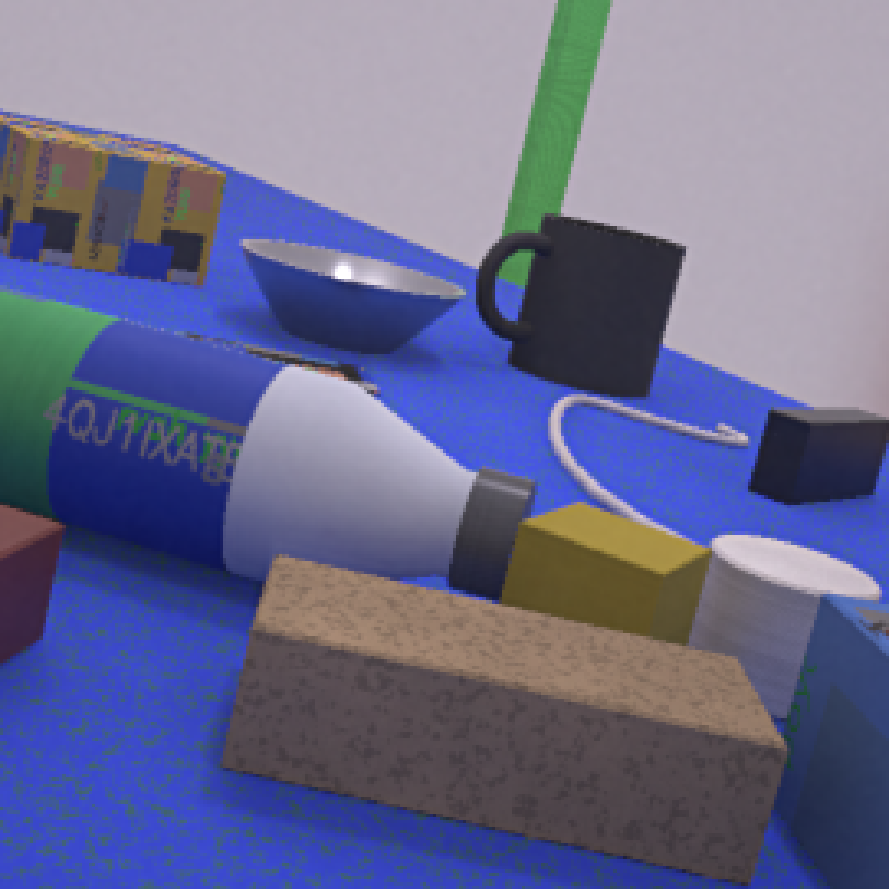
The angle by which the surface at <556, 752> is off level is 90°.
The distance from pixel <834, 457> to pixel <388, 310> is 20.8 centimetres.
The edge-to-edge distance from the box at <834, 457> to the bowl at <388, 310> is 16.9 centimetres.
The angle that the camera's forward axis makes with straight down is 78°.
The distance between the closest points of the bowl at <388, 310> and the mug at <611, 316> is 0.8 centimetres.
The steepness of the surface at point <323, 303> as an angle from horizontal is 52°.
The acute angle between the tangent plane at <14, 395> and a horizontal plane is 74°.
